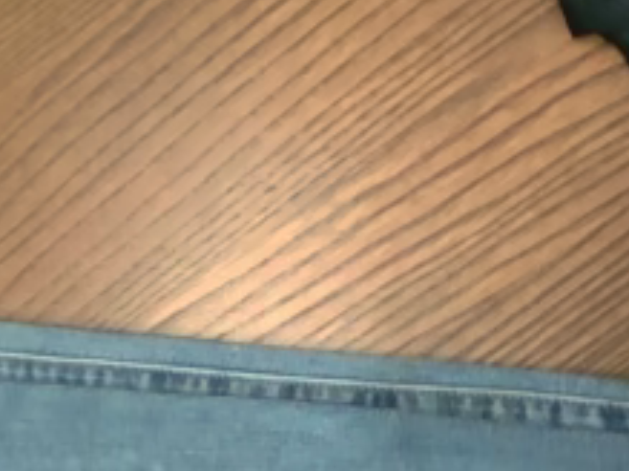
The spot at column 156, row 423 is at a depth of 37.5 centimeters.
The spot at column 101, row 280 lies at roughly 38.6 centimeters from the camera.
The real-world distance between the spot at column 601, row 414 and the spot at column 156, row 190 is approximately 19.2 centimeters.
The range from the camera to the spot at column 435, row 363 is 37.0 centimeters.
In this image, the depth of the spot at column 601, row 414 is roughly 36.3 centimeters.
